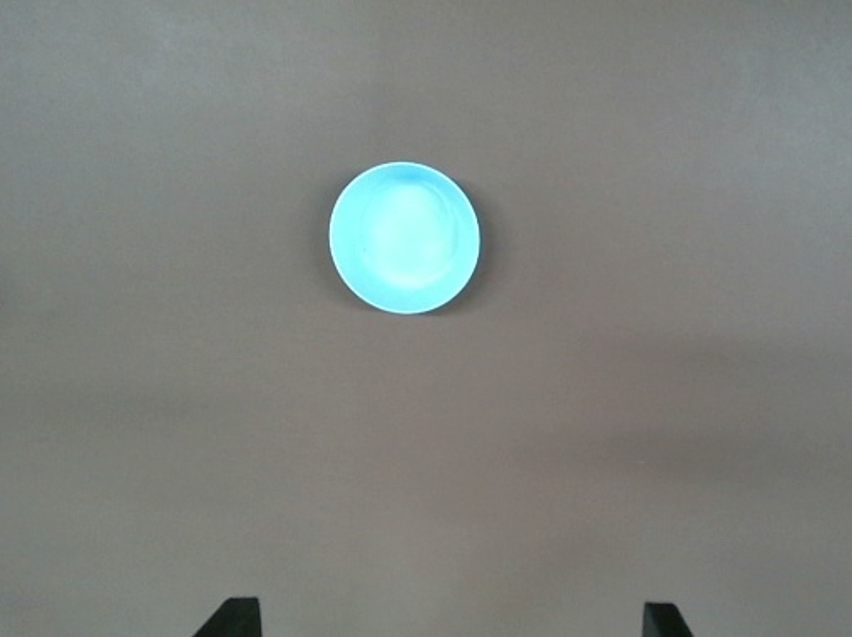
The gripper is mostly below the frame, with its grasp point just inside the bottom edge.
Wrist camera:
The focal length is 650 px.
fingertip move to the blue bowl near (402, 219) (L/R, U/D, F/B): Left 3 in / up 6 in / forward 16 in
